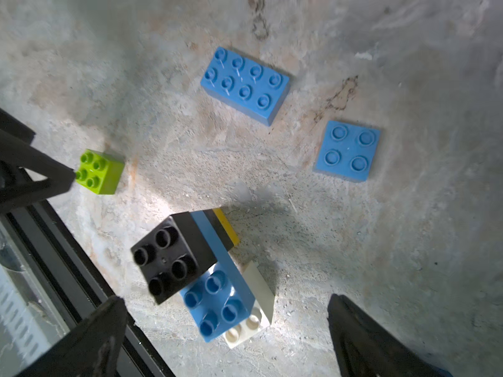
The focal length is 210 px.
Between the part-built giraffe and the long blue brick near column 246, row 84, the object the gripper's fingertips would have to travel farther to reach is the long blue brick.
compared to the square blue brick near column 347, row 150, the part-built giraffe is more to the left in this shot.
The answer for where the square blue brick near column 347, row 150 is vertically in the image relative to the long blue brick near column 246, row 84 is down.
